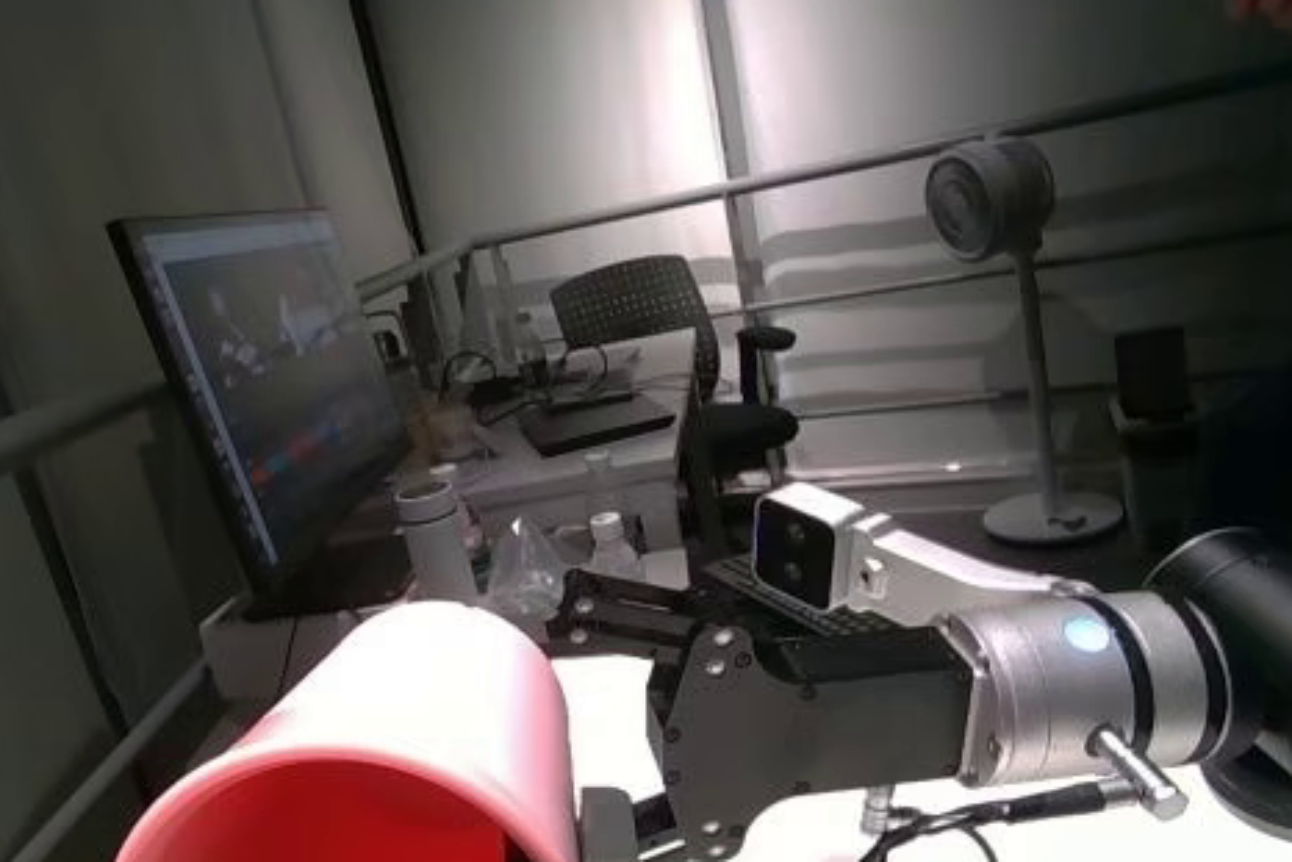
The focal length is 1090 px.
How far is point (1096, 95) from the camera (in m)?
2.795
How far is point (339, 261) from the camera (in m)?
1.631
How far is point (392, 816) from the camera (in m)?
0.213
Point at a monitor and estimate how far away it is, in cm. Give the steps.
Position in the image: (256, 392)
Endpoints: (215, 216), (336, 523)
Apparent span = √((336 − 215)² + (523 − 216)²) = 330 px
Actual span ≈ 37.0 cm
Distance = focal length × actual span ÷ apparent span = 1090 × 37.0 ÷ 330 = 122.2 cm
